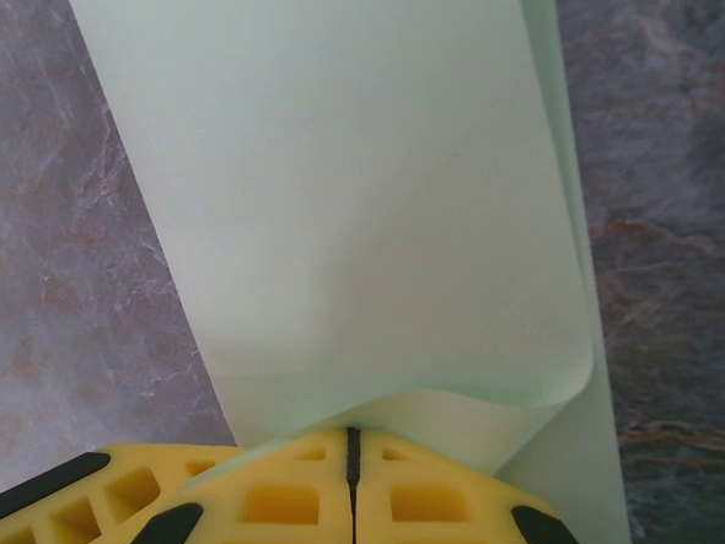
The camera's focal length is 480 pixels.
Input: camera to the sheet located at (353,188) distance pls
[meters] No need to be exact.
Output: 0.08 m
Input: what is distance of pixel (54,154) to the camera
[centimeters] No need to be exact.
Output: 15 cm
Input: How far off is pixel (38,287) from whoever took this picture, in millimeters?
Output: 198 mm
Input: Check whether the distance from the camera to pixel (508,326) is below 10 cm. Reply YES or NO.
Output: YES
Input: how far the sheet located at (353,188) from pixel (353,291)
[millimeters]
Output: 18 mm
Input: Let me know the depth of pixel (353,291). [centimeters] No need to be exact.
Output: 8 cm
